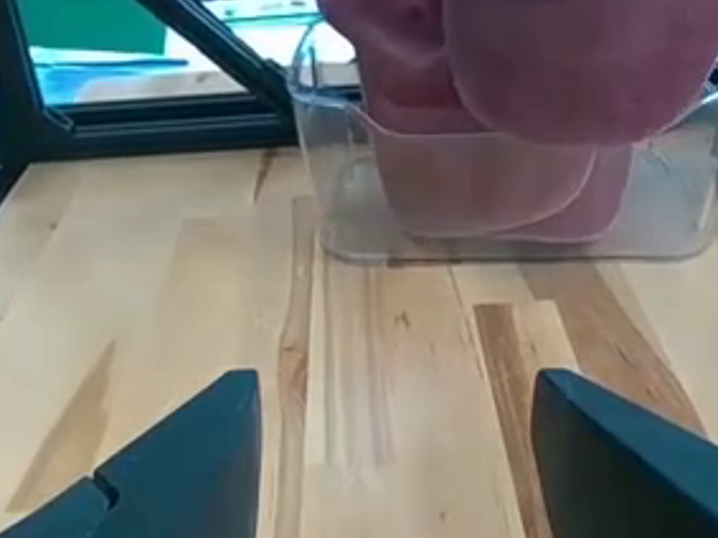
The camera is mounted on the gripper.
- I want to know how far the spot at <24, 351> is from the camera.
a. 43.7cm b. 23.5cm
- a.
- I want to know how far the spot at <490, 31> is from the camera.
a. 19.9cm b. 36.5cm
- b.
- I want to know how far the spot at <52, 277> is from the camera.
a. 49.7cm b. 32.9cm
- a.
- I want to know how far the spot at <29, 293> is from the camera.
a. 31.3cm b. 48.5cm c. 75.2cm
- b.
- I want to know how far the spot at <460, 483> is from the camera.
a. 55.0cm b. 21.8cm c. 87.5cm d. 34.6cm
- d.
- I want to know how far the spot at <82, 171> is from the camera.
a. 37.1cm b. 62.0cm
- b.
